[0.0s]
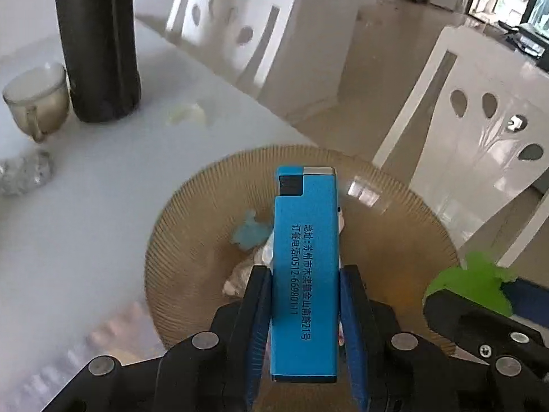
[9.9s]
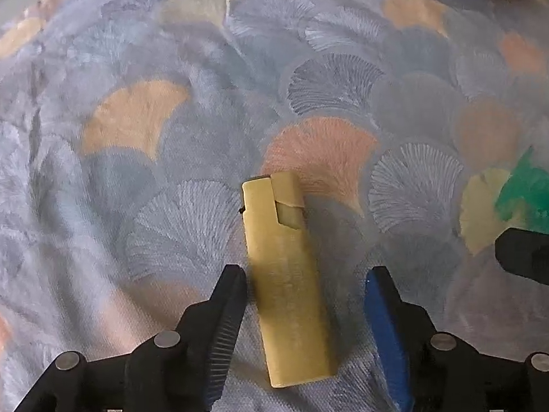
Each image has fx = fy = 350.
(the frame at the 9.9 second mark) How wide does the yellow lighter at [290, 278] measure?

2.4 centimetres

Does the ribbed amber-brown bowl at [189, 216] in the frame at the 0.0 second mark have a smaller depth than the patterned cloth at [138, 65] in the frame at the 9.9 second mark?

Nope

